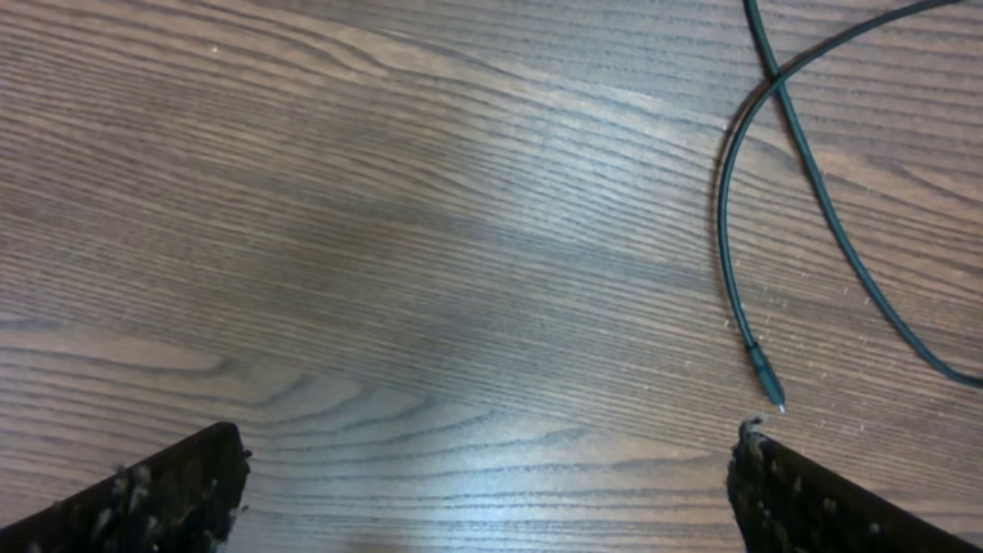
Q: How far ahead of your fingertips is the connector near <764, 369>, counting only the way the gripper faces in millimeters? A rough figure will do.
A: 132
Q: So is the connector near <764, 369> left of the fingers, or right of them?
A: right
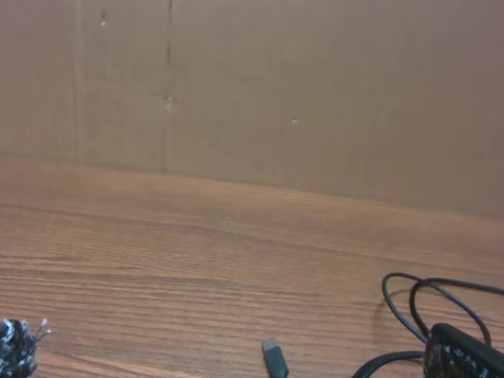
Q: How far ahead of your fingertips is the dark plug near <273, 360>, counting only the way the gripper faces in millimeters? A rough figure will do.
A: 160
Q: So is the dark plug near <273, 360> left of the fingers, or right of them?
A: right
